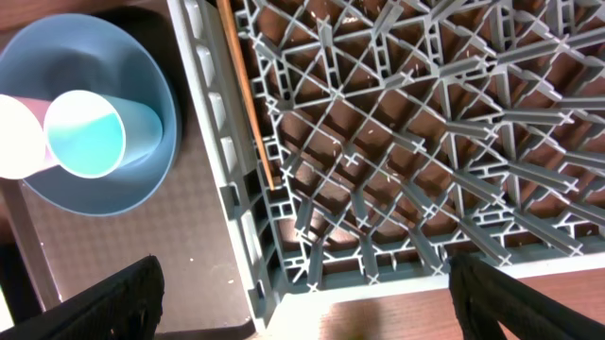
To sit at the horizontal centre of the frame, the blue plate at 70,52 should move right.
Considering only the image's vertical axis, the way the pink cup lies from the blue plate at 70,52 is down.
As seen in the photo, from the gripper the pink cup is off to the left.
